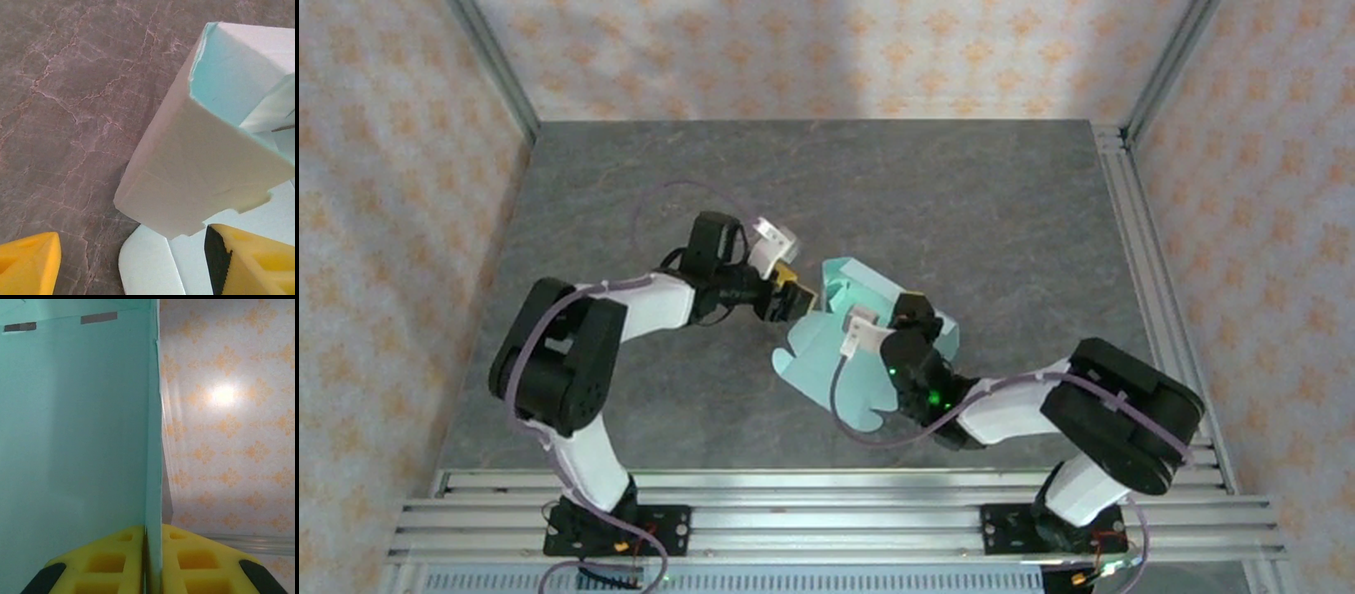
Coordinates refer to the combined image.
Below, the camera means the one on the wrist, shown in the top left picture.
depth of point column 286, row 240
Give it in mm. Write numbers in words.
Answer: two hundred millimetres
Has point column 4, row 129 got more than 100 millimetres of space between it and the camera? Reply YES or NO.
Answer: YES
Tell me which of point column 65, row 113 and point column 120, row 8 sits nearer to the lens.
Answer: point column 65, row 113
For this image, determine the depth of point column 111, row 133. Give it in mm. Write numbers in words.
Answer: one hundred eighty-two millimetres
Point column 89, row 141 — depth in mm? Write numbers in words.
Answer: one hundred seventy-two millimetres
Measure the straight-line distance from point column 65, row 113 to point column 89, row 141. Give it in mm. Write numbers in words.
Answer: twenty-nine millimetres
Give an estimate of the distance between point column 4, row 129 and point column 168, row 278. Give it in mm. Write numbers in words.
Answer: one hundred forty-two millimetres
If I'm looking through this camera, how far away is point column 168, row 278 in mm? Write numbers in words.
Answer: one hundred fifty-one millimetres
